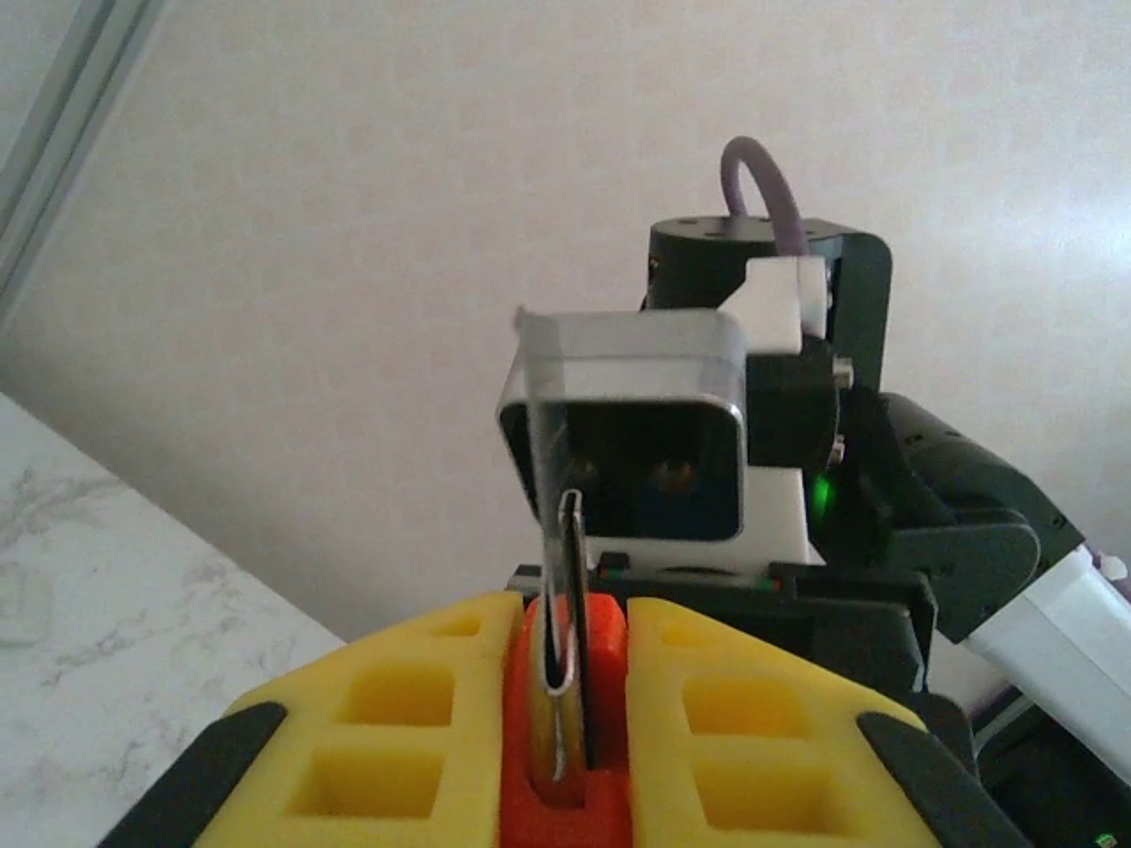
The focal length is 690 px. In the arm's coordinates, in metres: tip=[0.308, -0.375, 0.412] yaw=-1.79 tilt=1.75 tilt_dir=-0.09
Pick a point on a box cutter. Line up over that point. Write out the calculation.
Box cutter: pixel (610, 725)
Where the gripper would land: below the image
Gap right in the image ≈ 0.001 m
Gap up in the image ≈ -0.023 m (measured in the arm's xy plane; from this camera angle, the point appears above the landing spot)
Image right, in the arm's axes = (cos(yaw), sin(yaw)) = (cos(-1.79), sin(-1.79)) = (-0.217, -0.976)
Image up, in the arm's axes = (-sin(yaw), cos(yaw)) = (0.976, -0.217)
Move = gap right · image right + gap up · image up = 0.001 · (-0.217, -0.976) + (-0.023) · (0.976, -0.217) = (-0.023, 0.004) m
New position = tip + move = (0.308, -0.375) + (-0.023, 0.004) = (0.285, -0.371) m
Length of the move = √((-0.023)² + 0.004²) = 0.023 m
Lined up already (within 0.02 m)? 0.023 ≥ 0.02, so no
